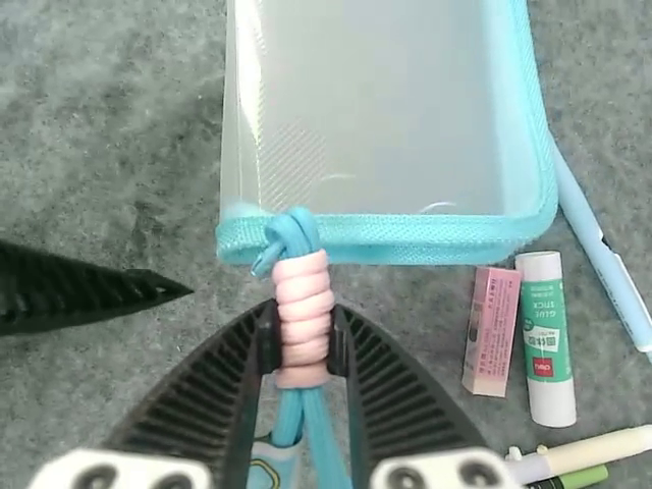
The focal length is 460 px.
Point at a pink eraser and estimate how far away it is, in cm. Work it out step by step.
Pixel: (491, 330)
Endpoints: (482, 394), (499, 268)
Size in pixels = √((499 − 482)² + (394 − 268)²) = 127 px
Actual size ≈ 5.8 cm
Distance = focal length × actual size ÷ size in pixels = 460 × 5.8 ÷ 127 = 21.0 cm
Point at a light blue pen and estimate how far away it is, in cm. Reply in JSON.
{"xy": [602, 255], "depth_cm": 22.3}
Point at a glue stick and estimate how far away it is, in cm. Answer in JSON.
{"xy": [546, 336], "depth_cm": 21.3}
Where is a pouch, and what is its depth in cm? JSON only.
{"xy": [377, 113], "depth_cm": 21.7}
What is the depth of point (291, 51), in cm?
21.2
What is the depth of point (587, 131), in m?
0.233
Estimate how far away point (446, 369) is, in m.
0.224
